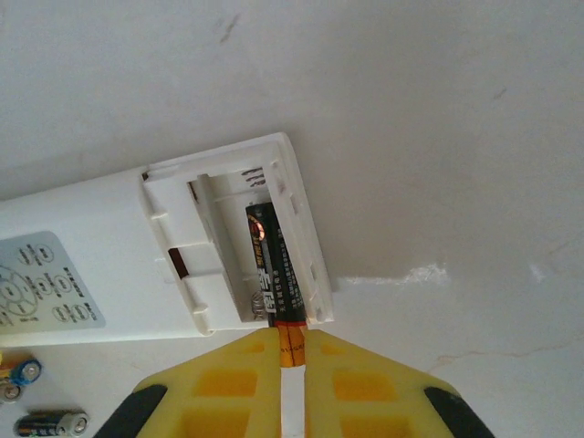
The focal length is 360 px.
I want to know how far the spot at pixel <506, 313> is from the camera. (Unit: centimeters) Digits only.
9.8
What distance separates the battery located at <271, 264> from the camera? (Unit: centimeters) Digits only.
9.0
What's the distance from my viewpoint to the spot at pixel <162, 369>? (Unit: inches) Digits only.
5.7
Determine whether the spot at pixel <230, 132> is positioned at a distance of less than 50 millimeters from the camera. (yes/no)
No.
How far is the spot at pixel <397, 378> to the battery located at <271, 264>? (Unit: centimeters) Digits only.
3.9
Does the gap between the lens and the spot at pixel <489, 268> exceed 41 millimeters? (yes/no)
Yes.
